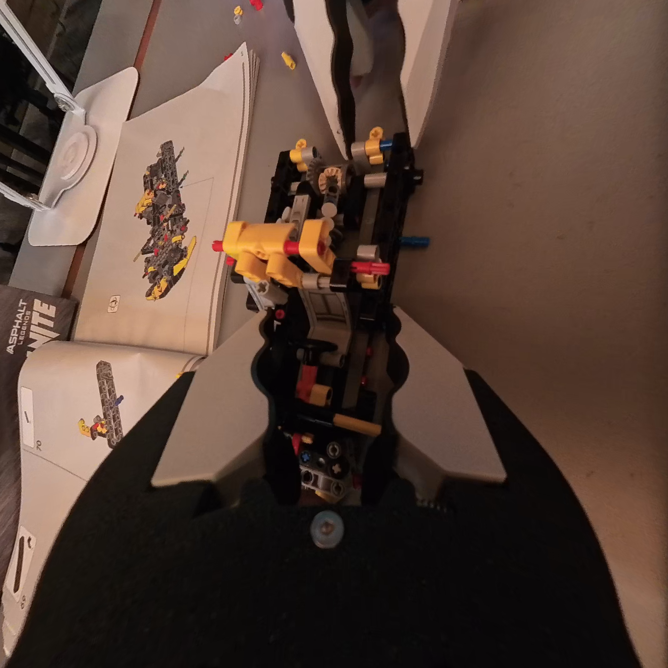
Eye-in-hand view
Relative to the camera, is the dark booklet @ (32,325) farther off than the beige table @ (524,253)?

Yes

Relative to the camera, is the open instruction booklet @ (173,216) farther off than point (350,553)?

Yes

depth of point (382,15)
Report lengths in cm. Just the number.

19.4

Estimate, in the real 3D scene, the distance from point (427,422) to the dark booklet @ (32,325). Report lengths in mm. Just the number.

364

